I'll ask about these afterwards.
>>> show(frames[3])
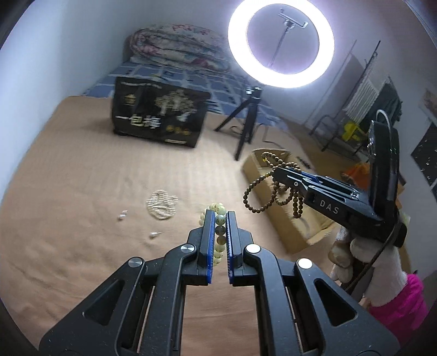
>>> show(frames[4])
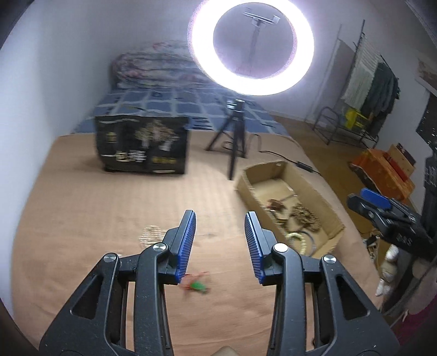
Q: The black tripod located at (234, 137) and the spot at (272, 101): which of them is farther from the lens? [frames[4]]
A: The spot at (272, 101) is further away.
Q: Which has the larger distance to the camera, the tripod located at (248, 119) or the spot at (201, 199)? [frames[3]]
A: The more distant is the tripod located at (248, 119).
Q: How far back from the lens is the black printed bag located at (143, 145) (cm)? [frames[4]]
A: Its depth is about 35.6 centimetres.
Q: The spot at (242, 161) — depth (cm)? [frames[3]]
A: The camera is 46.6 centimetres from the spot at (242, 161).
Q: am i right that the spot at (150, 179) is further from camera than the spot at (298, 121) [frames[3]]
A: no
